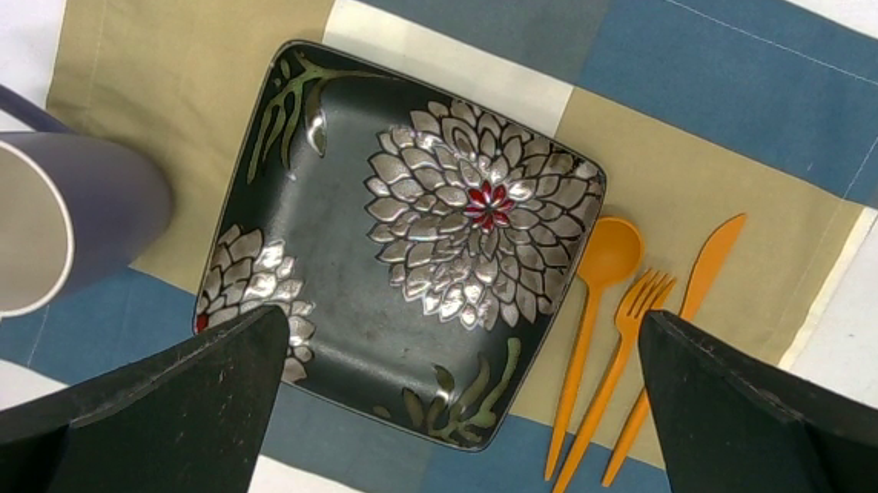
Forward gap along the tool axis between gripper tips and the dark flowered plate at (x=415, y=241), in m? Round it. Approximately 0.14 meters
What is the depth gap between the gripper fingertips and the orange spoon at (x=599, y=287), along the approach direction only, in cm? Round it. Approximately 12 centimeters
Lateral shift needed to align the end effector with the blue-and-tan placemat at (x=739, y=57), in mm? Right: 140 millimeters
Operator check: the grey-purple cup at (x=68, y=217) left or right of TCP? Left
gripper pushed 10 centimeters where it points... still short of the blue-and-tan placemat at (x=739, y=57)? Yes
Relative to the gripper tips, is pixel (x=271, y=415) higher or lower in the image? Lower
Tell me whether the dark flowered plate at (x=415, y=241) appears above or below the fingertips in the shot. Above
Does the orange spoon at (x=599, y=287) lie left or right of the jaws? Right
